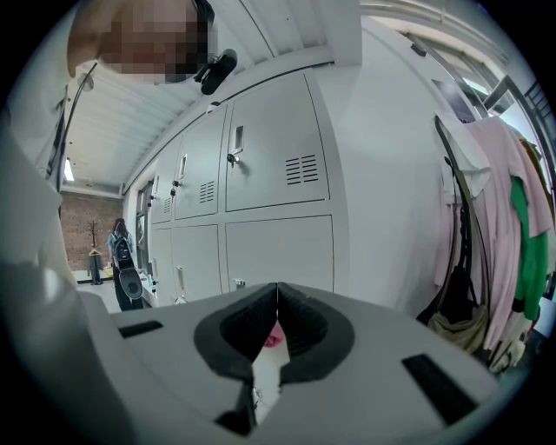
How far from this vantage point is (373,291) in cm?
54.7

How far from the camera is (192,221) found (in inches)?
15.62

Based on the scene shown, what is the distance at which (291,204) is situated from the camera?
27.4 cm

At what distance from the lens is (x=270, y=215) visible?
291mm

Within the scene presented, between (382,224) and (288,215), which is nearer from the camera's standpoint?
(288,215)

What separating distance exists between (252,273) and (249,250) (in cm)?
5.5

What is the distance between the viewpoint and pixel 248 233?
0.311m

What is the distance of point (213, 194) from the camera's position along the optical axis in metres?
0.365

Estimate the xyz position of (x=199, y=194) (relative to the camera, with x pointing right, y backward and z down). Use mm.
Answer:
(-256, -392, -87)

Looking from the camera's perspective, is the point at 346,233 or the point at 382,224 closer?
the point at 346,233

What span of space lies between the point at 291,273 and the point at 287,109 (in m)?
0.414

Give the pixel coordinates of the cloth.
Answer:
[272, 336]

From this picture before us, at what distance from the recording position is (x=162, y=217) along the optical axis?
1.642 ft

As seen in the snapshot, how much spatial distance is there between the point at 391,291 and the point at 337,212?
678mm

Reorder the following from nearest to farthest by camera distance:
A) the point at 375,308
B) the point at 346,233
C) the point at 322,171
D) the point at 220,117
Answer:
the point at 375,308 → the point at 346,233 → the point at 322,171 → the point at 220,117

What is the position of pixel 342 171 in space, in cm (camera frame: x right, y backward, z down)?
(13.1, -23.8, -9.8)

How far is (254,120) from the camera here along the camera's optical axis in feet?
1.079

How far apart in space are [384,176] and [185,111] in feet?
7.224
